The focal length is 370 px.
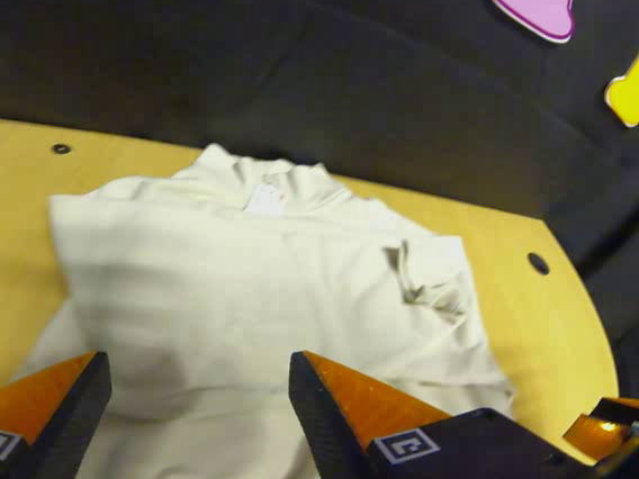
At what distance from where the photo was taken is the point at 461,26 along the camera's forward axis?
0.903 feet

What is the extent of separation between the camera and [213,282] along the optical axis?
30.8 centimetres

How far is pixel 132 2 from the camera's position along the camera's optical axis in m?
0.214

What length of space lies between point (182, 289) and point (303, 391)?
189mm

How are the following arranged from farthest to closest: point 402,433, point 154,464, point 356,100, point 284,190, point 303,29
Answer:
1. point 284,190
2. point 356,100
3. point 303,29
4. point 154,464
5. point 402,433

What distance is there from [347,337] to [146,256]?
19.9cm

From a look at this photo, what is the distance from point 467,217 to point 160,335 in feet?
1.642

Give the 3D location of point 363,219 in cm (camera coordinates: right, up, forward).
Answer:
(5.7, 2.7, 45.8)

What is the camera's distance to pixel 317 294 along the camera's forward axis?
351mm

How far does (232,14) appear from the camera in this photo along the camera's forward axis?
0.247 metres

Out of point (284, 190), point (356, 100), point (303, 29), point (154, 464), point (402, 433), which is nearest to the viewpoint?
point (402, 433)

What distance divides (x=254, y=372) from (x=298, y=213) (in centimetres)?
22.2

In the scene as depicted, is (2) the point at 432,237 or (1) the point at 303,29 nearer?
(1) the point at 303,29

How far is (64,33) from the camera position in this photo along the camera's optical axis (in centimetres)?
22.0

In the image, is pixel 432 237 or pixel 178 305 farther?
pixel 432 237

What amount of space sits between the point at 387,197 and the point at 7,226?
47.6 centimetres

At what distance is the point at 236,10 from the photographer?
245 millimetres

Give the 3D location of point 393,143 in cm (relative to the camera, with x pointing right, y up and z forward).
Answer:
(9.6, 12.8, 42.4)

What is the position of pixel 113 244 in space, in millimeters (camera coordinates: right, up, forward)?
(-174, -8, 271)

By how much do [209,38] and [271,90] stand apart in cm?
9.0

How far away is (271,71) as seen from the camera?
313 millimetres

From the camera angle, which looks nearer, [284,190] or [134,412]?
[134,412]

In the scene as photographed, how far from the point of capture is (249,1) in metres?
0.238
